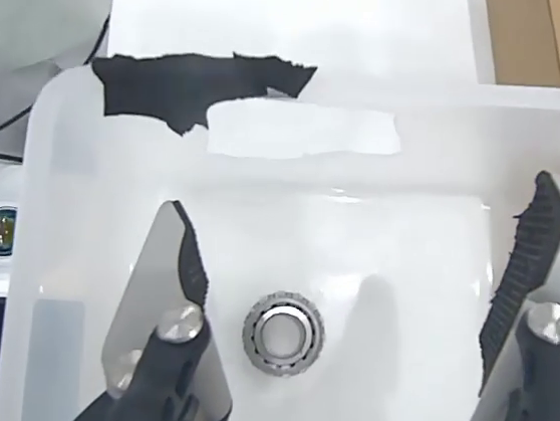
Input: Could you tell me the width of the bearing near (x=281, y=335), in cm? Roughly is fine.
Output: 4 centimeters.
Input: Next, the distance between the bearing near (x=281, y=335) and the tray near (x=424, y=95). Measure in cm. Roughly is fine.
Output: 13 centimeters.
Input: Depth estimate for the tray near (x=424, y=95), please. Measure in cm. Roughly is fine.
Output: 16 centimeters.
